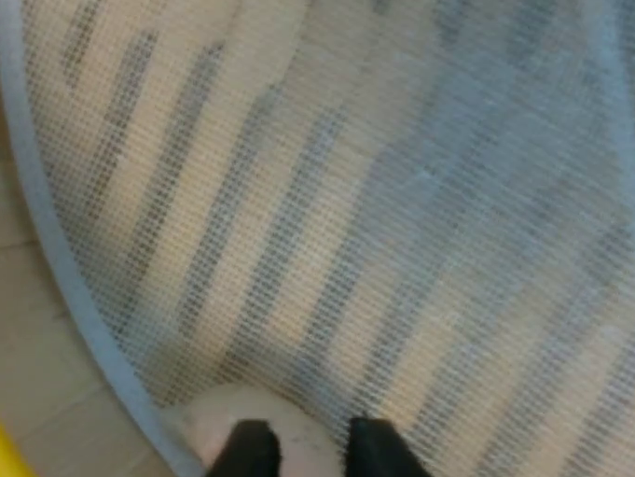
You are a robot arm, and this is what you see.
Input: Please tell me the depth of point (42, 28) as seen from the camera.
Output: Roughly 164 millimetres
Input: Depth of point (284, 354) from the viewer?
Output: Roughly 163 millimetres
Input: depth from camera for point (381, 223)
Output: Roughly 155 millimetres
